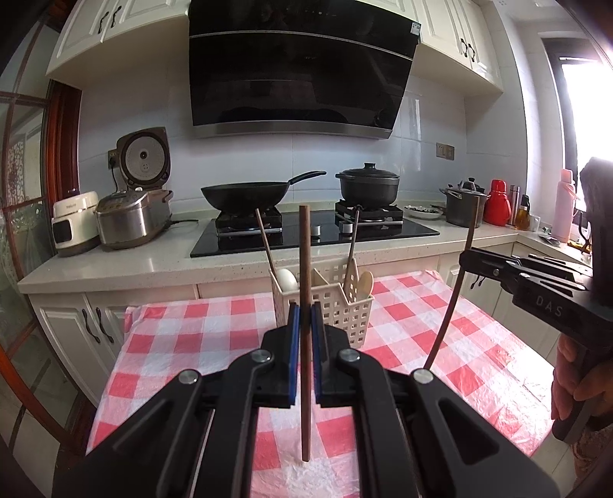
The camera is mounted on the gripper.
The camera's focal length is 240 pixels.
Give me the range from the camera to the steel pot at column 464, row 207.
Approximately 0.836 m
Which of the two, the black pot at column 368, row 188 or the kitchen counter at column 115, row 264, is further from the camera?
The black pot
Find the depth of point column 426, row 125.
Approximately 1.145 m
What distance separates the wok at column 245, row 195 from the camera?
Approximately 0.669 m
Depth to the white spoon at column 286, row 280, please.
Approximately 0.367 m
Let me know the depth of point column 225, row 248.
Approximately 0.617 m
